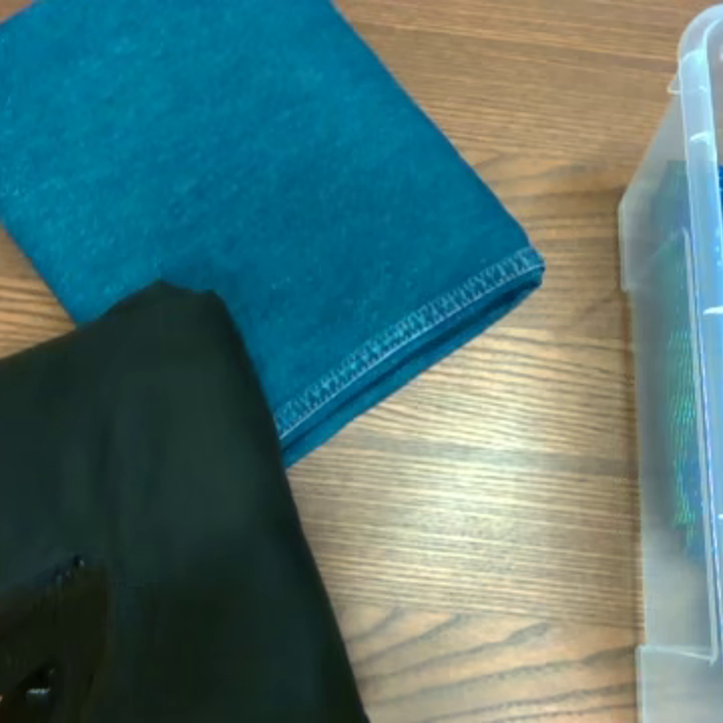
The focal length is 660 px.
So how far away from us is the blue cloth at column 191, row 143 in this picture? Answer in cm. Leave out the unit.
35.2

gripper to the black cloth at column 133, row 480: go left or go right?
left

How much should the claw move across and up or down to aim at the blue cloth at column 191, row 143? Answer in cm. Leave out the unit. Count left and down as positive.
(12.4, -2.4)

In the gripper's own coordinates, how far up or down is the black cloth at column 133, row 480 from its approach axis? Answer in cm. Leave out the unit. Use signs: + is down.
10.2

